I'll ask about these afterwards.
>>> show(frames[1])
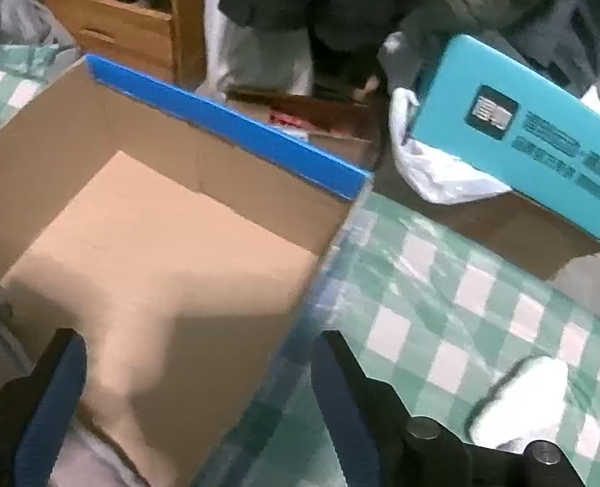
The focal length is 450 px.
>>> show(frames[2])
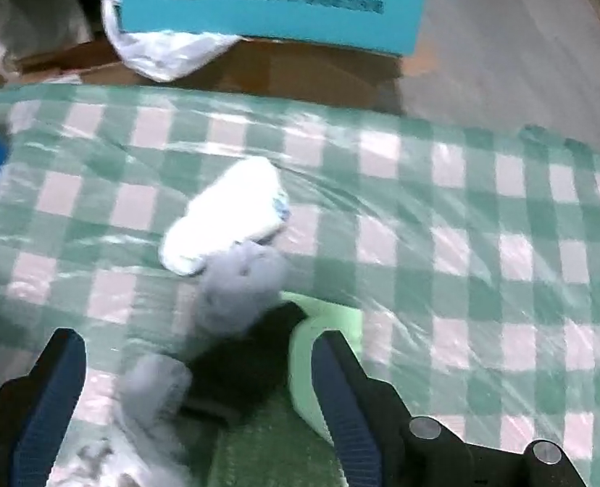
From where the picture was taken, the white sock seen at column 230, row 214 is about 28 centimetres away.
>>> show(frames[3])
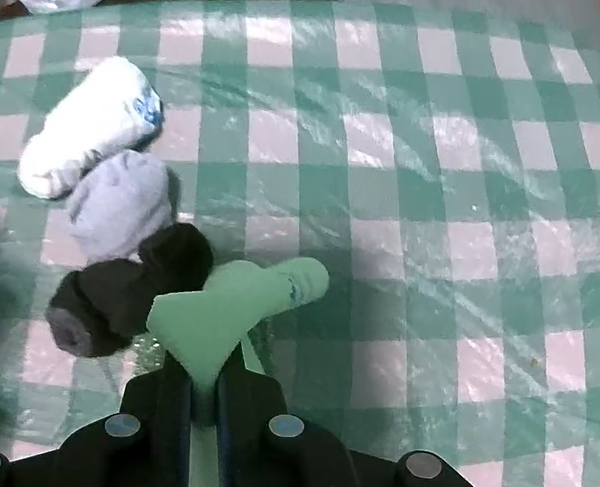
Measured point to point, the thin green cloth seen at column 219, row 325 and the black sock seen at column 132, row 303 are 10 centimetres apart.
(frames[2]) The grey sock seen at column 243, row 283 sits 25 centimetres from the camera.
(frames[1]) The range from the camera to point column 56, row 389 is 9 centimetres.
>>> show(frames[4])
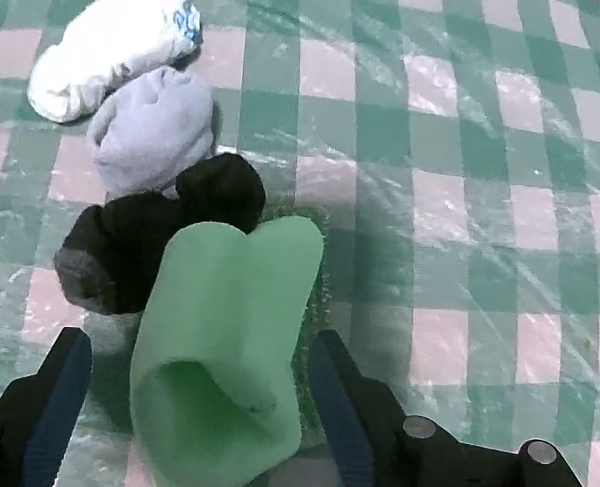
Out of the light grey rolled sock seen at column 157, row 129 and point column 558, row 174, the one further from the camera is point column 558, row 174.
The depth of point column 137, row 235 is 15 centimetres.
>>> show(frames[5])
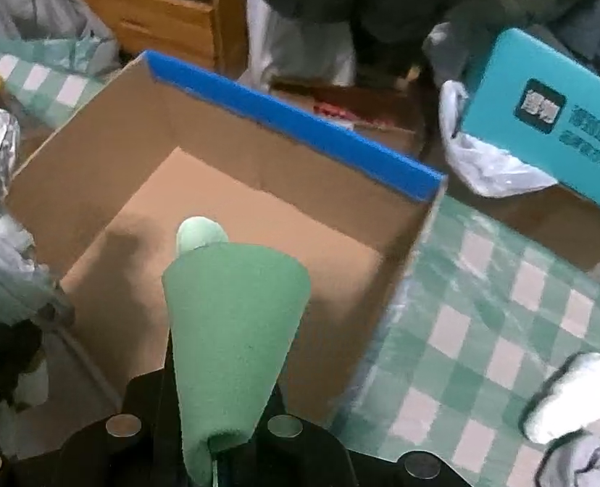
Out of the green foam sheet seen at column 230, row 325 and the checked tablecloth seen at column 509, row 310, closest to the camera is the green foam sheet.
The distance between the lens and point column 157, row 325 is 31 centimetres.
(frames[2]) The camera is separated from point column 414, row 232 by 33 centimetres.
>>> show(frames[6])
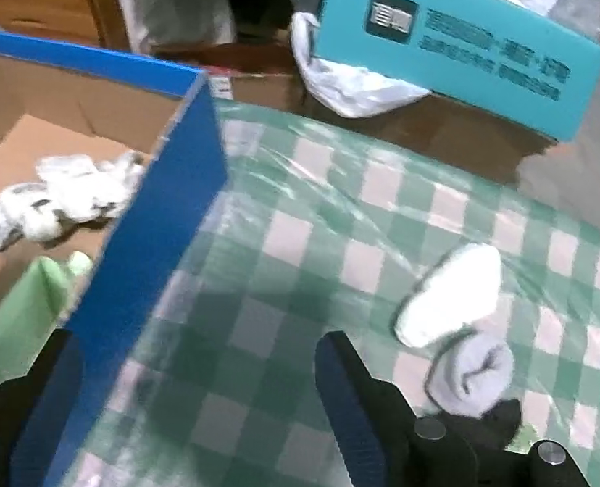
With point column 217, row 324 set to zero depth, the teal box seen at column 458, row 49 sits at 15 centimetres.
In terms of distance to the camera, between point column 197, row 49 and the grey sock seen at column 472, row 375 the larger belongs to point column 197, row 49.
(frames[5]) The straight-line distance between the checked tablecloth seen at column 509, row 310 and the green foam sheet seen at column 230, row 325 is 32 centimetres.
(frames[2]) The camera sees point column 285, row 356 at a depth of 25 centimetres.
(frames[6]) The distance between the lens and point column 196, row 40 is 76 centimetres.
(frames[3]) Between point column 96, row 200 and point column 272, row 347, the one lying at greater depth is point column 272, row 347.
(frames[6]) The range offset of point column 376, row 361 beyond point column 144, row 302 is 5 centimetres.
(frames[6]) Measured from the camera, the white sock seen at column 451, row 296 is 30 centimetres away.
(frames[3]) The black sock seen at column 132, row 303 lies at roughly 19 centimetres from the camera.
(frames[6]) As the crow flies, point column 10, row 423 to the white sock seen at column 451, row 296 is 28 centimetres.
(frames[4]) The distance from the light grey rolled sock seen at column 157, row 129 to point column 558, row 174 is 22 centimetres.
